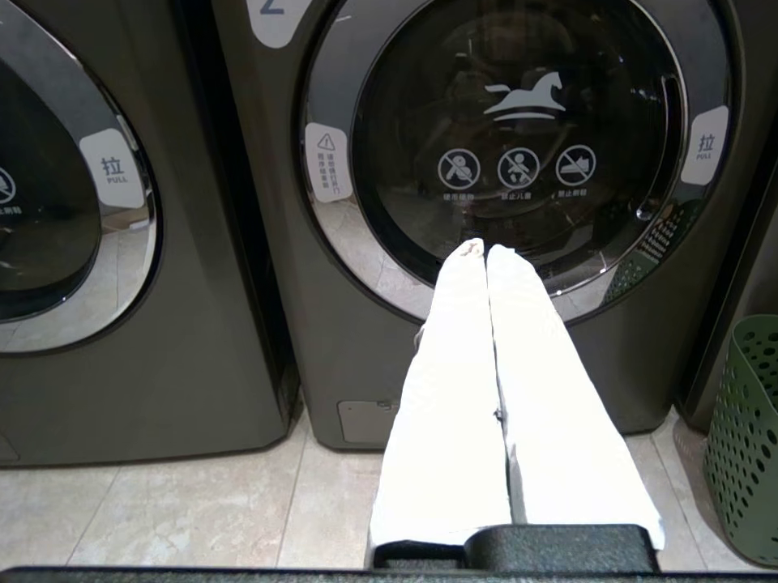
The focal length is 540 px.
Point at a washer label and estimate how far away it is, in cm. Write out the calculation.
Position in the image: (707, 138)
Edge pixels: (698, 184), (714, 108)
Size in pixels = sqrt((714 - 698)**2 + (184 - 108)**2) = 78 px
Actual size ~ 9.4 cm
Distance = focal length * actual size / size in pixels = 540 * 9.4 / 78 = 65.1 cm
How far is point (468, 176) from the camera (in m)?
0.674
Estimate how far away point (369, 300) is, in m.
0.766
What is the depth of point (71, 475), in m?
0.955
